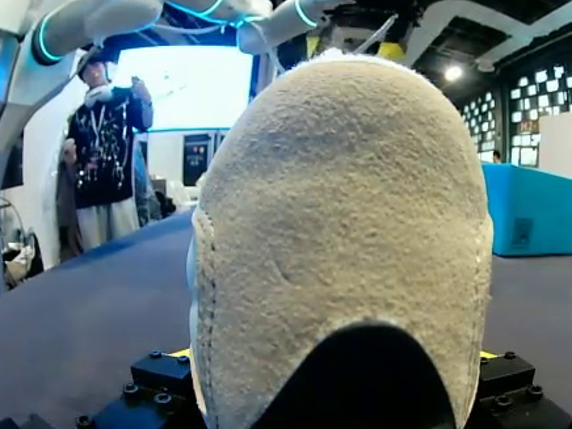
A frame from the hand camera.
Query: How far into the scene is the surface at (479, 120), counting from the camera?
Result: About 535 cm
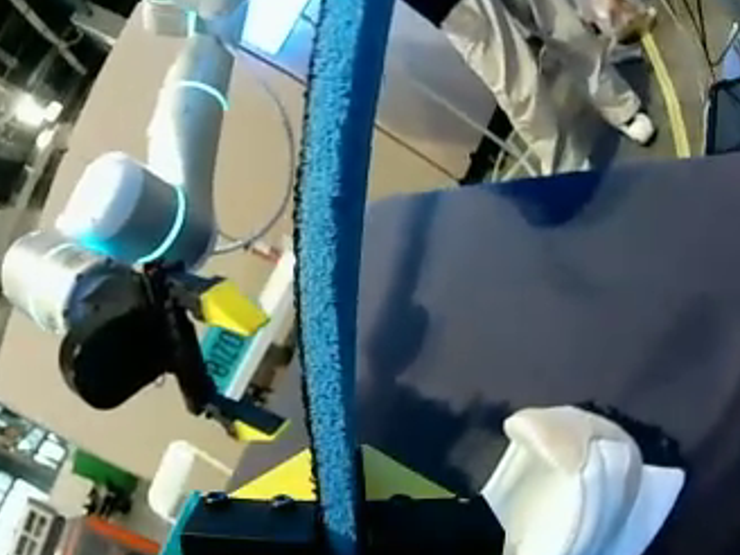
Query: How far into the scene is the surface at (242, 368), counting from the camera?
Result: About 177 cm
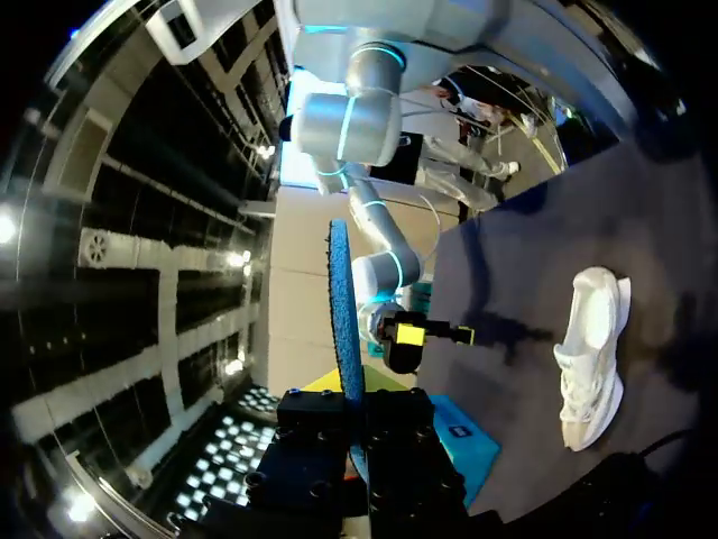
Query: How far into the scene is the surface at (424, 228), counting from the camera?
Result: About 222 cm
